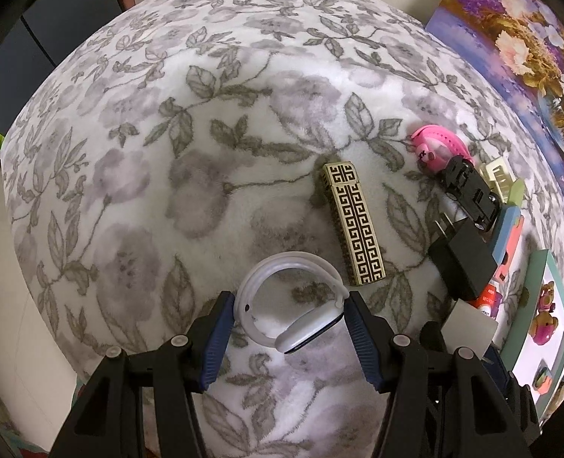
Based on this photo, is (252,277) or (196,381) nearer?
(196,381)

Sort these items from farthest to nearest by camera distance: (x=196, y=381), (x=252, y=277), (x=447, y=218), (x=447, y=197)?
(x=447, y=197) > (x=447, y=218) > (x=252, y=277) > (x=196, y=381)

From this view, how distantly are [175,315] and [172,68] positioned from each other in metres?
0.229

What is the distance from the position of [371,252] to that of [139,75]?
11.08 inches

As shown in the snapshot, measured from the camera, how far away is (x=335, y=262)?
14.7 cm

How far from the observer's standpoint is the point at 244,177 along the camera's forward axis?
15.5 centimetres

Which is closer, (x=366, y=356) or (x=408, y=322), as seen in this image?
(x=366, y=356)

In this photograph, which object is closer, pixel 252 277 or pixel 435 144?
pixel 252 277

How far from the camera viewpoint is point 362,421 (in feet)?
0.401

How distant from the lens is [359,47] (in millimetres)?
199

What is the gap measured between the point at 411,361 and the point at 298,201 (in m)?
0.118

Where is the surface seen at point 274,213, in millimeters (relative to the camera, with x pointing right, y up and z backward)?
(-5, 10, -151)

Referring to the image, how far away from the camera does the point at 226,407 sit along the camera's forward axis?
122mm

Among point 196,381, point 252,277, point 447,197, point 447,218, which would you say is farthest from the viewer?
point 447,197

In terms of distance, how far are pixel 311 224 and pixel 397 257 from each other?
0.067 metres

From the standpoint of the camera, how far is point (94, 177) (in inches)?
5.88

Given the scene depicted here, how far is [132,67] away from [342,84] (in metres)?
0.237

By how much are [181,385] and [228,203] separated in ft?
0.384

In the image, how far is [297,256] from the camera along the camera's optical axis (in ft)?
0.400

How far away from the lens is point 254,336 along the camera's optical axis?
0.392ft

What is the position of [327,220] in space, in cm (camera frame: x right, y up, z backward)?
(3.0, 0.6, -15.3)

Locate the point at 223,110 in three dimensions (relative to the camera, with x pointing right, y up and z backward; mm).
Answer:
(-48, 96, -166)

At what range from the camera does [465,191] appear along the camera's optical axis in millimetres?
139
